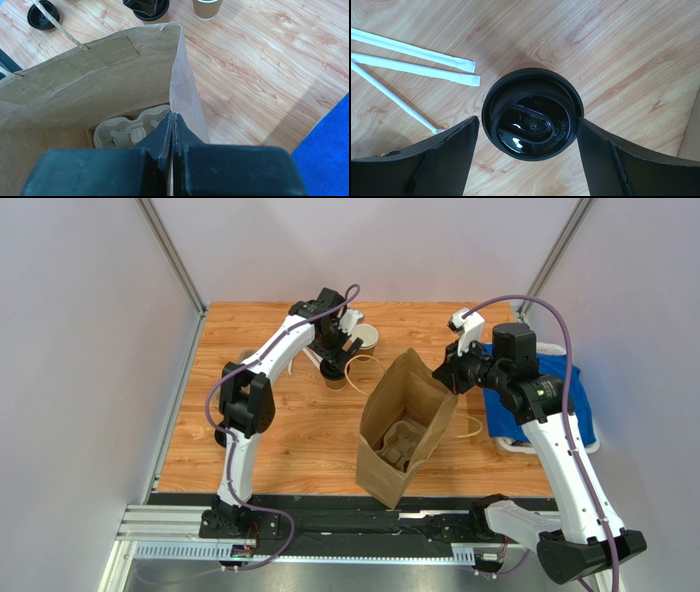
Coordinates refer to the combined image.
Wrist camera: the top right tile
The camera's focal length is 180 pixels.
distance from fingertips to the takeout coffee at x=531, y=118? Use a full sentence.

From the fingertips, the distance to the takeout coffee at x=531, y=118 comes to 1.0 centimetres.

